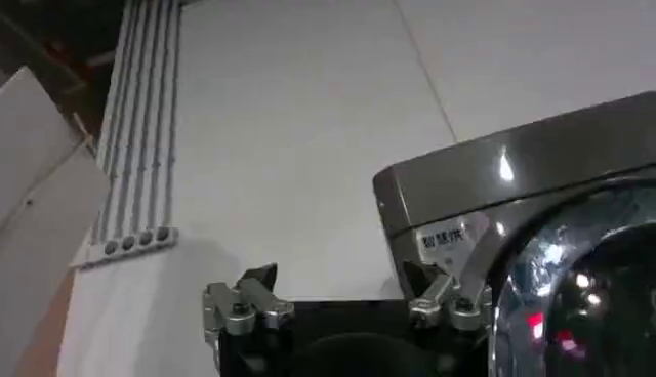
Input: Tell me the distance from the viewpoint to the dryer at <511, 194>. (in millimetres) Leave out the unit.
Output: 574
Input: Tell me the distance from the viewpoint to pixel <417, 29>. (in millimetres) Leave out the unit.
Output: 1971
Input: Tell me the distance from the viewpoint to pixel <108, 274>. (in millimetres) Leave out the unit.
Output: 1673
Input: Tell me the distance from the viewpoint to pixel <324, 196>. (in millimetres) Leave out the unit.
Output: 1612
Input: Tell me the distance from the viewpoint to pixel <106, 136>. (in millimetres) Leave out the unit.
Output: 2127
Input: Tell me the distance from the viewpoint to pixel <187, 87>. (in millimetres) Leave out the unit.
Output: 2178
